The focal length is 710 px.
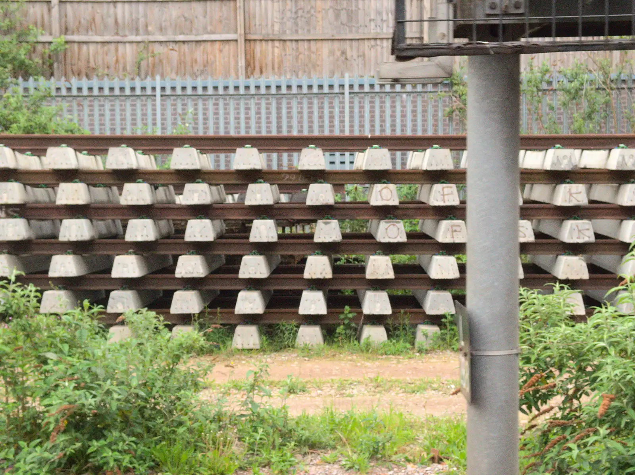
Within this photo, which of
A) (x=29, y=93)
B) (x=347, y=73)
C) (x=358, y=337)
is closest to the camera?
(x=358, y=337)

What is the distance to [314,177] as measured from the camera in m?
7.88

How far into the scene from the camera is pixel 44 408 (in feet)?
13.5

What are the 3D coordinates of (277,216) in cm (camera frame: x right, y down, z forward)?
(-45, -24, 796)

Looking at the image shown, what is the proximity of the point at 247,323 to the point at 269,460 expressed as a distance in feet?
11.9

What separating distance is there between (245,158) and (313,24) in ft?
35.7

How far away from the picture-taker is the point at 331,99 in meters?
14.0

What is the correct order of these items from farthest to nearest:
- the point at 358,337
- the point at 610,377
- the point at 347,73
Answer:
the point at 347,73 → the point at 358,337 → the point at 610,377

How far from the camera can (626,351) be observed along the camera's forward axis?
11.5ft

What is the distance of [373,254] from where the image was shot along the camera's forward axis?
792cm

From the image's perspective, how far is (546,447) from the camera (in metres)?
3.61

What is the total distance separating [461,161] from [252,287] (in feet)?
9.58

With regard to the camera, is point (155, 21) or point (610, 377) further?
point (155, 21)

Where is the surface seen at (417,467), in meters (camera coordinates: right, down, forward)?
(0.61, 1.40, 4.29)

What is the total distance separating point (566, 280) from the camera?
25.5ft

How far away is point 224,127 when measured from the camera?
13688 mm

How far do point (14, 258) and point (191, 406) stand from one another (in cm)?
441

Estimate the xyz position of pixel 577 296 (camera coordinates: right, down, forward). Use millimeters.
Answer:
(2773, 627, 7535)

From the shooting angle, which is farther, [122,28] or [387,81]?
[122,28]

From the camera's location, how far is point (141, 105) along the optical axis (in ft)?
47.0

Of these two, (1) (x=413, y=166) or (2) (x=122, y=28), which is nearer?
(1) (x=413, y=166)

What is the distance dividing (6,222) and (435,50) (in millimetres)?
6237

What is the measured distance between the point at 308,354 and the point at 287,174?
6.54 ft
